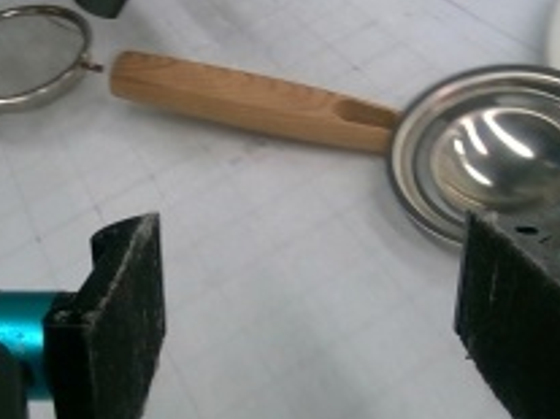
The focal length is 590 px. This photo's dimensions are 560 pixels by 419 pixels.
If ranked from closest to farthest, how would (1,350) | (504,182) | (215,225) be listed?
(1,350), (504,182), (215,225)

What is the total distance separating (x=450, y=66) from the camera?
0.239 meters

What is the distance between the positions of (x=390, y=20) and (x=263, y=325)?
0.503 feet

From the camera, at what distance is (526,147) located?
19.2 cm

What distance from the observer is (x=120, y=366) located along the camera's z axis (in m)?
0.079

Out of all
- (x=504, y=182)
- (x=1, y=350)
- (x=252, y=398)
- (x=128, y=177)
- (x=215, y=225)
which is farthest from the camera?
(x=128, y=177)

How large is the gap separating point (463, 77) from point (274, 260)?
3.65 inches

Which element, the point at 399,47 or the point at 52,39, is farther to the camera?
the point at 52,39

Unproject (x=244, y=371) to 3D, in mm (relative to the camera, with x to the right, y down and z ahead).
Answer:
(-11, 48, 173)

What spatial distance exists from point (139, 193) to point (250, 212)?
0.151 ft

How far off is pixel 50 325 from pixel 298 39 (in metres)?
0.219

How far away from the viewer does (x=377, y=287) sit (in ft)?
0.601

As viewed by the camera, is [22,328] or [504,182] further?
[504,182]

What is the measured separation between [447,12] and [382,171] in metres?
0.093

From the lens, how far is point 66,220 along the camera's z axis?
22.1cm

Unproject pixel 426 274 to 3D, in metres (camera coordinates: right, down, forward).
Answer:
(0.045, 0.020, 0.184)

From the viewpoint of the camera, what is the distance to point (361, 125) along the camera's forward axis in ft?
0.684

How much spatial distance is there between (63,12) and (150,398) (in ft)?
0.669

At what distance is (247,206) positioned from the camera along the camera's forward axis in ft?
0.694

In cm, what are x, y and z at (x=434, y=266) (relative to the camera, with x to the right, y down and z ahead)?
(4.8, 1.8, 18.5)

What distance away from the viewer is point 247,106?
21.7 centimetres

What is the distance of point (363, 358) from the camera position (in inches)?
6.69

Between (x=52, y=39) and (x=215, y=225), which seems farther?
(x=52, y=39)
